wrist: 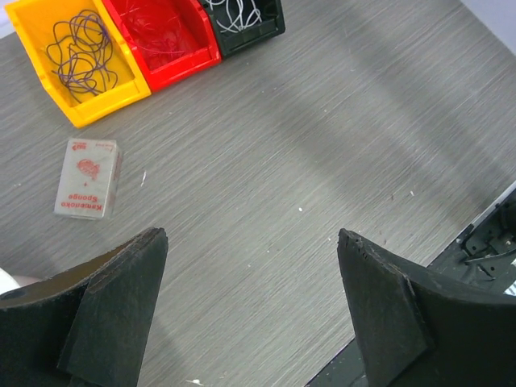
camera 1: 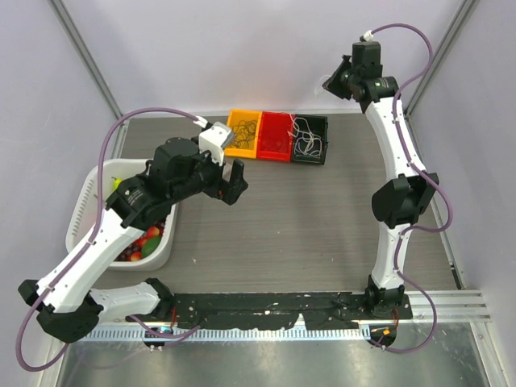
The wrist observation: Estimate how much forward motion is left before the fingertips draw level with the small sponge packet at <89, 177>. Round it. I'd say 0.22 m.
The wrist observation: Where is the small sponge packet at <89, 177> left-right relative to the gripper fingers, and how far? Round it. Roughly 0.23 m to the left.
